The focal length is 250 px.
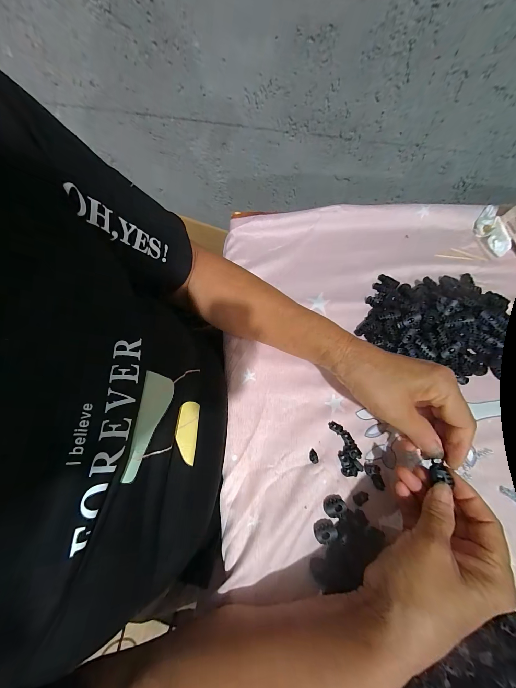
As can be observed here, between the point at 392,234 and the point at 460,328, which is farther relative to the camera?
the point at 392,234

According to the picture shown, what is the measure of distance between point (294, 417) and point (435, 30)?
28.43 inches

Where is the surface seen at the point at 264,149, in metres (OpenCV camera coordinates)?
(0.013, -0.494, 0.665)

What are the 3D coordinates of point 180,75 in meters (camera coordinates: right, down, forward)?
(-0.169, -0.569, 0.549)

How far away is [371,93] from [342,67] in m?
0.077

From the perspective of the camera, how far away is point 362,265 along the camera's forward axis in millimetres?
400

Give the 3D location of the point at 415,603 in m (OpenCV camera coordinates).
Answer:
(0.108, 0.181, 0.170)

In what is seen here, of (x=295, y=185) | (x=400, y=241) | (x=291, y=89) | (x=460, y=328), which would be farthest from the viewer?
(x=295, y=185)

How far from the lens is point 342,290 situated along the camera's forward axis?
0.381 m

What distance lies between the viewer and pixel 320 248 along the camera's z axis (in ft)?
1.352

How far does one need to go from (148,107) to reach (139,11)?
0.145 metres

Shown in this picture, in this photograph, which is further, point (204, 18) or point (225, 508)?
point (204, 18)

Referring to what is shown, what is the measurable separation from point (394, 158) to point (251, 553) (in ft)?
2.871

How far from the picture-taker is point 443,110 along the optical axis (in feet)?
1.907

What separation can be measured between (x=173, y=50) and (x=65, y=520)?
78.6 centimetres

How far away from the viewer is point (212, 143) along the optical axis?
25.95 inches

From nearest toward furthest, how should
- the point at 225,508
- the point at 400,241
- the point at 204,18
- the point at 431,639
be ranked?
the point at 431,639 < the point at 225,508 < the point at 400,241 < the point at 204,18

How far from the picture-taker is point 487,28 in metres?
0.481

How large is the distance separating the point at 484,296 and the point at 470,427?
24.6 cm

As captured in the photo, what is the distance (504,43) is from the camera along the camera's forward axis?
1.615 feet

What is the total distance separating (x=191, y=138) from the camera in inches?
25.72

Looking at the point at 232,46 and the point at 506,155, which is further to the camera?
the point at 506,155

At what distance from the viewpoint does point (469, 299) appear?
14.15 inches
